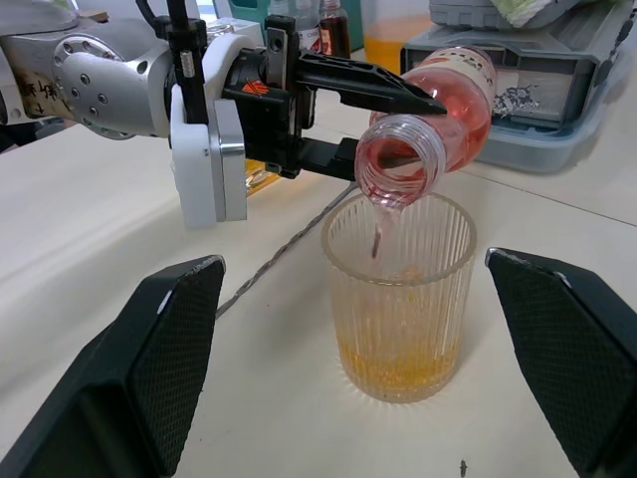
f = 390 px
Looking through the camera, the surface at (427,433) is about 195 mm away.
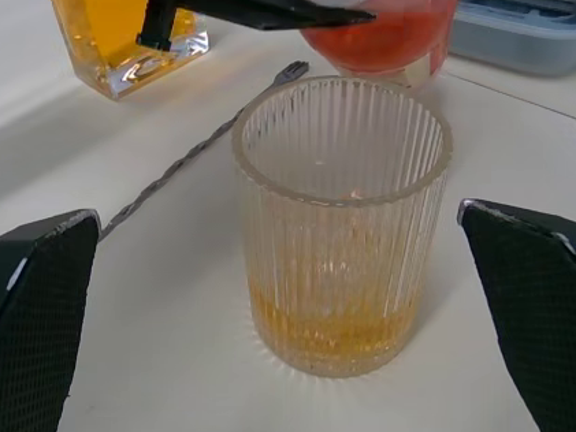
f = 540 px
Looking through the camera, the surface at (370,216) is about 153 mm away.
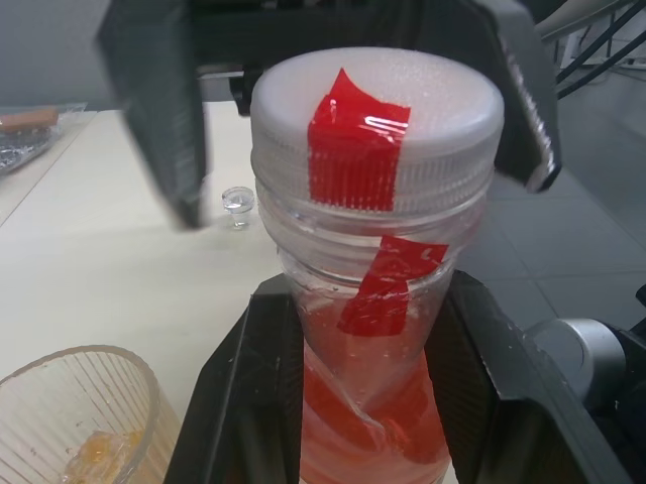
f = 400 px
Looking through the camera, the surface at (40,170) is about 452 mm away.
